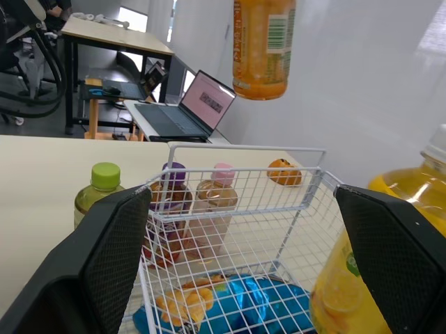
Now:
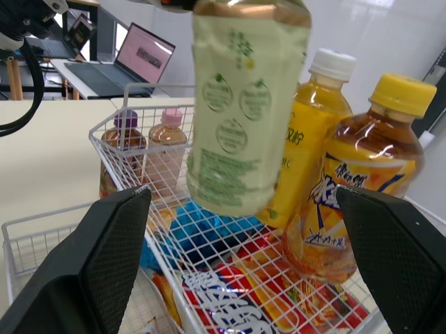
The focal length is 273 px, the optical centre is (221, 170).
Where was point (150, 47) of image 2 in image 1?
[213, 93]
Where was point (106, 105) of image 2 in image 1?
[162, 148]
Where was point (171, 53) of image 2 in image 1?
[233, 99]
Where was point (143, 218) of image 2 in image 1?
on the gripper
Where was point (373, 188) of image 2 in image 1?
out of view
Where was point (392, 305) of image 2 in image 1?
on the gripper
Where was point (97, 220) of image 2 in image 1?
on the gripper
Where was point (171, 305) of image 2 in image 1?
out of view
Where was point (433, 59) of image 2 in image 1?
out of view
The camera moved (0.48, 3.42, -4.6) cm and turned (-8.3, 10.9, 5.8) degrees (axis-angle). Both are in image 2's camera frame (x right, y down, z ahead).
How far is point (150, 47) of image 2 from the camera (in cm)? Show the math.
Match in image 1: (213, 93)
Lens distortion: small
With the camera's turn undone = (213, 93) rotated by (8.3, -10.9, -5.8) degrees = (148, 49)
Disparity in x = 148 - 150 = -2 px, too small to triangulate
Depth ≈ 120.8 cm
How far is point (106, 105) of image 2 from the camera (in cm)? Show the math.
Match in image 1: (162, 148)
Lens distortion: small
With the camera's turn undone = (162, 148) rotated by (8.3, -10.9, -5.8) degrees = (98, 114)
Disparity in y = 114 - 105 = 9 px, too small to triangulate
Depth ≈ 69.6 cm
